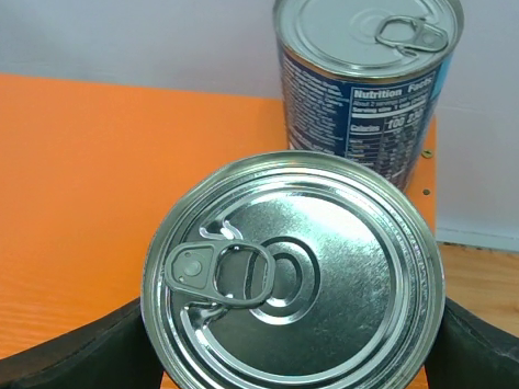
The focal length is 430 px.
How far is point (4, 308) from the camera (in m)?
0.244
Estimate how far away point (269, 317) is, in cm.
11.6
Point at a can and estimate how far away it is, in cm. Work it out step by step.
Pixel: (365, 47)
Edges: (276, 36), (439, 92)
Size in pixels = sqrt((439 - 276)**2 + (92 - 36)**2) = 172 px
Physical size ~ 7.9 cm
Depth = focal length * physical size / size in pixels = 430 * 7.9 / 172 = 19.8 cm
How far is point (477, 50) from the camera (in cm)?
39.8
